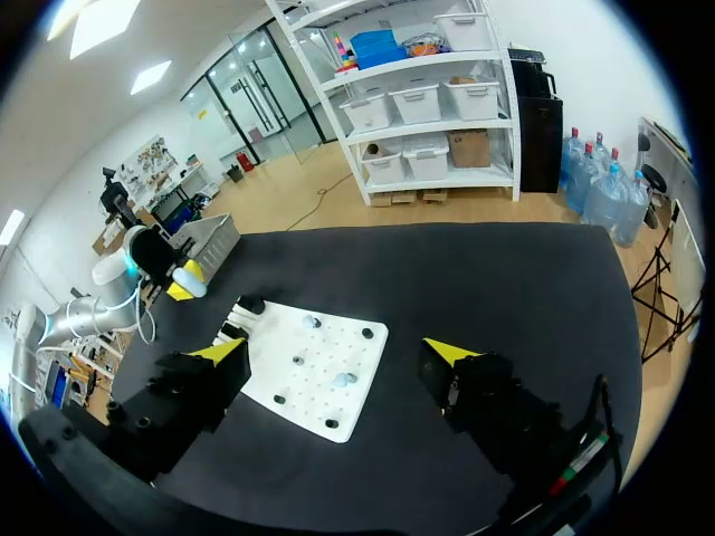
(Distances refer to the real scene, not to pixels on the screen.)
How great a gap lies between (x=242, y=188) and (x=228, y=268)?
141.74 inches

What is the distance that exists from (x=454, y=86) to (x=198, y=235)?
1.405 metres

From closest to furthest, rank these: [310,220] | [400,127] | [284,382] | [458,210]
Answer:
[284,382]
[400,127]
[458,210]
[310,220]

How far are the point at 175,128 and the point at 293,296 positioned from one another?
17.428 ft

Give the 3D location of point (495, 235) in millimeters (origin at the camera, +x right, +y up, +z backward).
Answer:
(238, 40, -314)

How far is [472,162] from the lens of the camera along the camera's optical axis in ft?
4.537

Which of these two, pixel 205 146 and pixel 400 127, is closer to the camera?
pixel 400 127

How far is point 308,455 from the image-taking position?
0.673 feet

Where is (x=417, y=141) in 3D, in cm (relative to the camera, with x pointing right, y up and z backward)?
(51.9, 83.6, -144.9)

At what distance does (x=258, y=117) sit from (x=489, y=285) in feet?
14.619

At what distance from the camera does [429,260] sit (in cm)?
33.6

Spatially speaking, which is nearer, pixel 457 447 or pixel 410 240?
pixel 457 447

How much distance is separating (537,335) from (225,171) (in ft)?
18.589

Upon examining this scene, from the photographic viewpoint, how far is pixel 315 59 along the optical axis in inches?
50.34

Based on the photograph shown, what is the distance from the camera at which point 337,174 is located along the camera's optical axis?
2494 mm

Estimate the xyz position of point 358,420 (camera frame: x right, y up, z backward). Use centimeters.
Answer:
(1.7, -18.0, -22.1)

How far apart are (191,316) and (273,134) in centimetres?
414.5

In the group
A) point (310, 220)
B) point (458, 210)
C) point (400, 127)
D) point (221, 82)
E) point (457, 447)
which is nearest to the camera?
point (457, 447)

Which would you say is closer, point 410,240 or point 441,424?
point 441,424

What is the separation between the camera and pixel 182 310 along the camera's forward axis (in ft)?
1.636

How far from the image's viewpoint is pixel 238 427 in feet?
0.828

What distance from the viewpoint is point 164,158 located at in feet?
11.142

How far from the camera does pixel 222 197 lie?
3.812m
